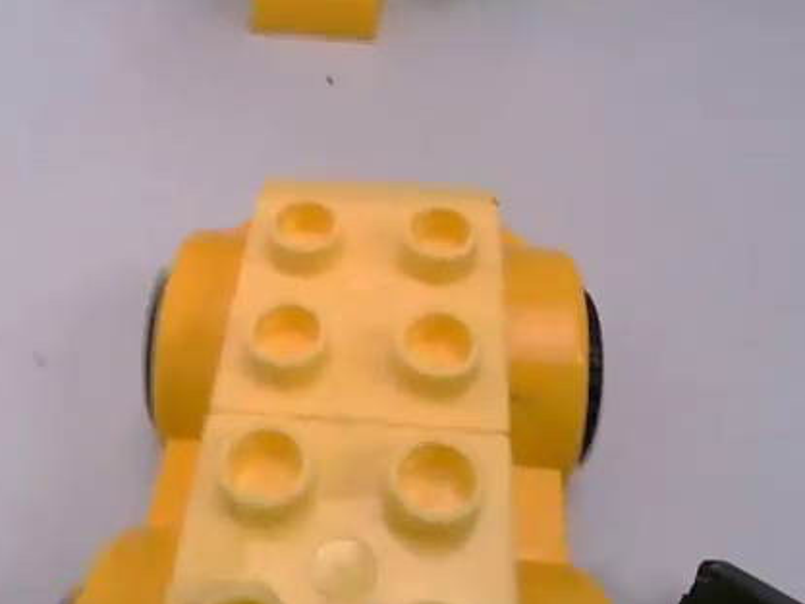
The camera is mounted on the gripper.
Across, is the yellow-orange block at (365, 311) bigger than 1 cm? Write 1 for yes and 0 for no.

1

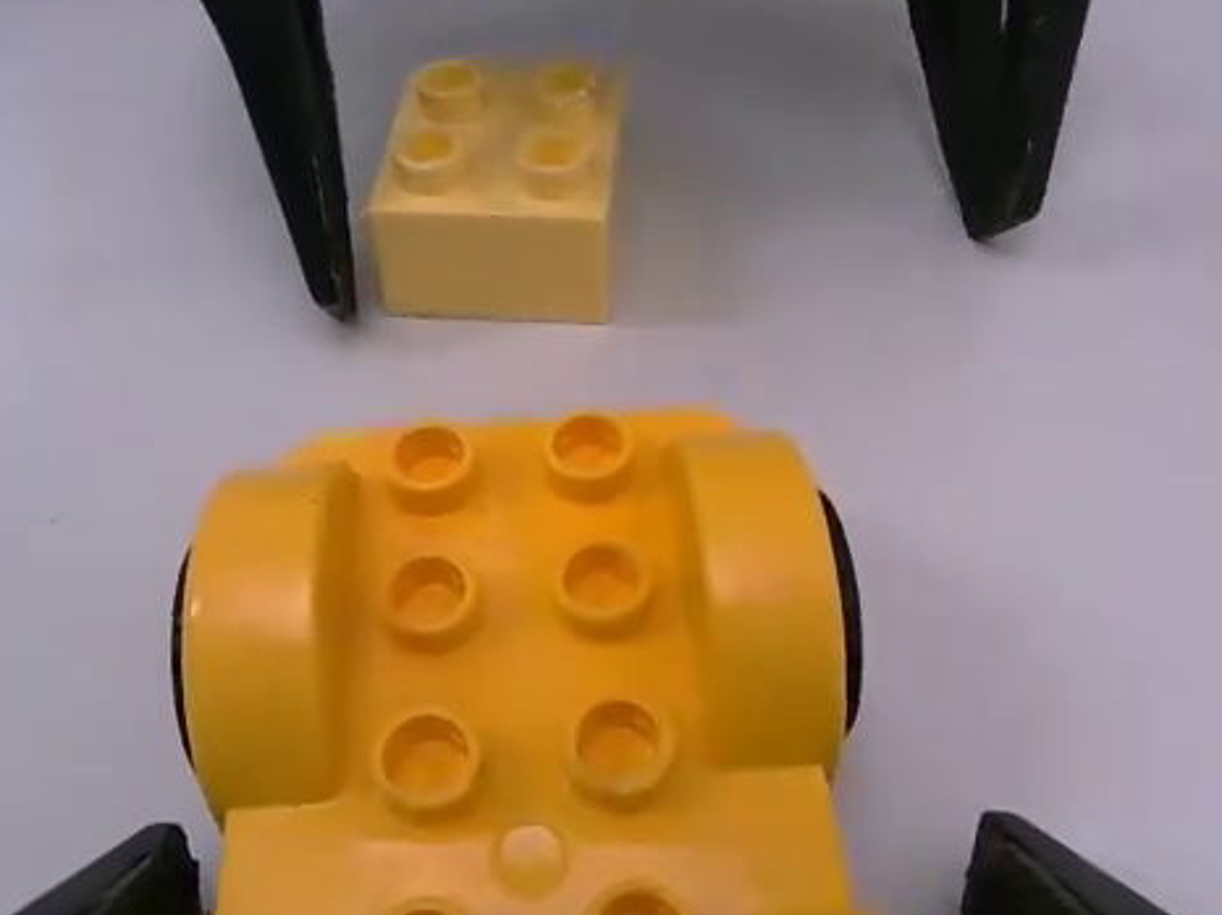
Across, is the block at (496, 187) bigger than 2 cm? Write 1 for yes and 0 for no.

1

